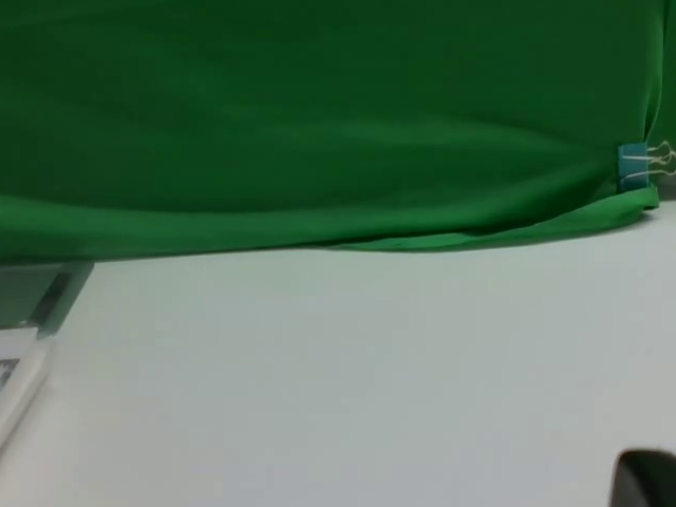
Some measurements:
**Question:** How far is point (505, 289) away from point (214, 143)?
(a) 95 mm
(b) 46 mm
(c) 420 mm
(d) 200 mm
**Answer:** d

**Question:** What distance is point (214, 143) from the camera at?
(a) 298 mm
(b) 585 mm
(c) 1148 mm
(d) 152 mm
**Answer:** b

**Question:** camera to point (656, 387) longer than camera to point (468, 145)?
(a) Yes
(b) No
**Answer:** b

